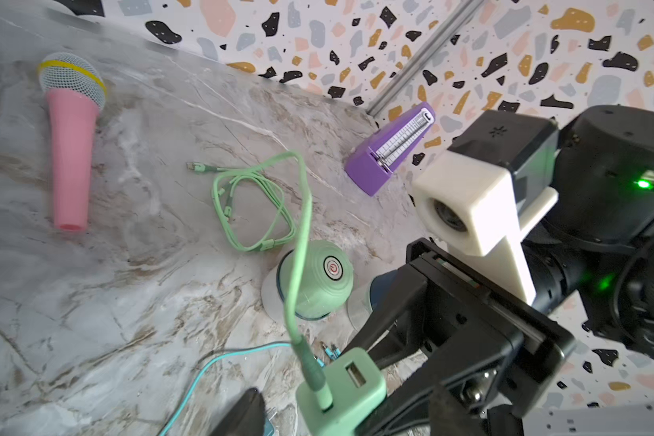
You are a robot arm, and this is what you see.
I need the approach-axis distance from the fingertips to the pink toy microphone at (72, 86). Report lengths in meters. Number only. 0.239
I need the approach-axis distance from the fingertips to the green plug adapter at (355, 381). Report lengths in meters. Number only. 0.023
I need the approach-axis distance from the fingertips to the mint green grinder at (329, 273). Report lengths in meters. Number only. 0.198
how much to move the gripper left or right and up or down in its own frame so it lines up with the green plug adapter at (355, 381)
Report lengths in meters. 0.004 right; 0.020 down
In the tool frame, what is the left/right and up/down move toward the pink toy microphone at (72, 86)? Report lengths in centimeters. 26.9 left; 10.2 up
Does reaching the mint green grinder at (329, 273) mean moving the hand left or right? left
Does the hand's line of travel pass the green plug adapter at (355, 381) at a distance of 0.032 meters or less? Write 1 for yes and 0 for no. 1
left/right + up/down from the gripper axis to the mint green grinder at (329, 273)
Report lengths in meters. 0.020 left; 0.076 down
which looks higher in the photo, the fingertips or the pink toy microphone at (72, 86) the pink toy microphone at (72, 86)
